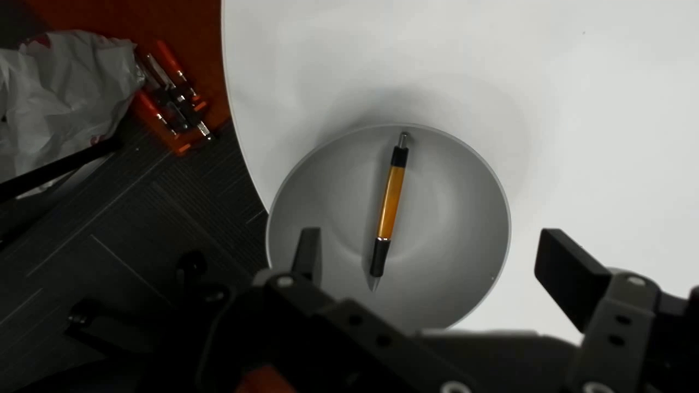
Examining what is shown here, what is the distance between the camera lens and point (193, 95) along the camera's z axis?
97.8 cm

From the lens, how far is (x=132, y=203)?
1.074m

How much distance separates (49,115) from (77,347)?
2.656 ft

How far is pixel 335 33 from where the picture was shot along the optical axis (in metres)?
0.288

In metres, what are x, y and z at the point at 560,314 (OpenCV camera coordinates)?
(0.204, 0.114, 0.394)

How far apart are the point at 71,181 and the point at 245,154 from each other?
98.3 cm

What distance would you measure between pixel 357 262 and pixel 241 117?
0.491 ft

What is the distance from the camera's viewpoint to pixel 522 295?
0.383m

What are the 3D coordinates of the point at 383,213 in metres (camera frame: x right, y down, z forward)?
(0.024, 0.012, 0.317)

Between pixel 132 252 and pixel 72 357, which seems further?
pixel 72 357

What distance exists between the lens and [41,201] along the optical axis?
106.4cm

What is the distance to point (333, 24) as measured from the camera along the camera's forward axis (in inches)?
11.24

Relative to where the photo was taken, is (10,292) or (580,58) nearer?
(580,58)

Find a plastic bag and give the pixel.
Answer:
(71, 99)

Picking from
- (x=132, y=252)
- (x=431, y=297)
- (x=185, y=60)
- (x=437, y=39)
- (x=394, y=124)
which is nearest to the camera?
(x=394, y=124)

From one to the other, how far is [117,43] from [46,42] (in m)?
0.134

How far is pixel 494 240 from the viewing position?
0.298 meters

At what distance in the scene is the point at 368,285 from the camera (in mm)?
339
